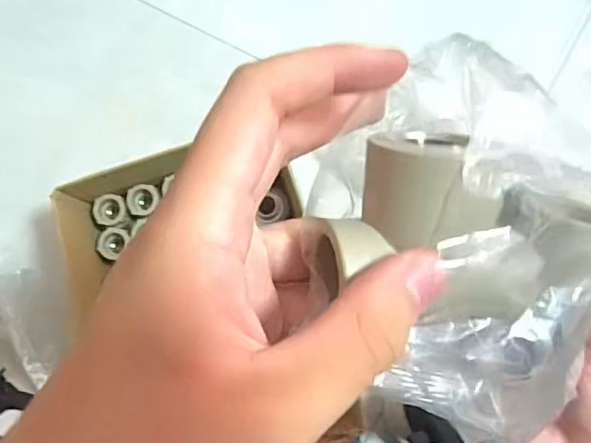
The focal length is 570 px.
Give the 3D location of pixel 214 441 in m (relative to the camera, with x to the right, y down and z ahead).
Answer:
(-0.019, 0.050, 0.128)

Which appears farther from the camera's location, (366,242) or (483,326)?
(483,326)

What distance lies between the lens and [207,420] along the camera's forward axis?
128mm

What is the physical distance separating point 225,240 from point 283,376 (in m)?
0.035

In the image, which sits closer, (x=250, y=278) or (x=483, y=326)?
(x=250, y=278)

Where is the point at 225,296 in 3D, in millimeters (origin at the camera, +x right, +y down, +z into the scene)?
(-17, 18, 136)

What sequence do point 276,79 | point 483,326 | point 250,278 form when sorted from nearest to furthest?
point 276,79 < point 250,278 < point 483,326

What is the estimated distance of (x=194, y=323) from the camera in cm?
13.1

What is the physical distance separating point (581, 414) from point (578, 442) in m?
0.015

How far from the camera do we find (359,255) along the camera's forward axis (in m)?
0.158

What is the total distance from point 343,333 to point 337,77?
6.7 centimetres

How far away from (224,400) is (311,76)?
0.084m

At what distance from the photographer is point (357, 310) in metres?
0.142

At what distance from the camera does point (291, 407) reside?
134 mm

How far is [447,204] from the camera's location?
154mm

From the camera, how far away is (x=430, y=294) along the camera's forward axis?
0.512 feet

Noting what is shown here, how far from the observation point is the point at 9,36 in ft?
2.149

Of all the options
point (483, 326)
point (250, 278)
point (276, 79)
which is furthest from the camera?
point (483, 326)

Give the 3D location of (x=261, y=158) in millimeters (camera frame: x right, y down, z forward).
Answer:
(-9, -16, 145)

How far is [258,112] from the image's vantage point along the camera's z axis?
5.68 inches

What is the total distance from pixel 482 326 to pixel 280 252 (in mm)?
72
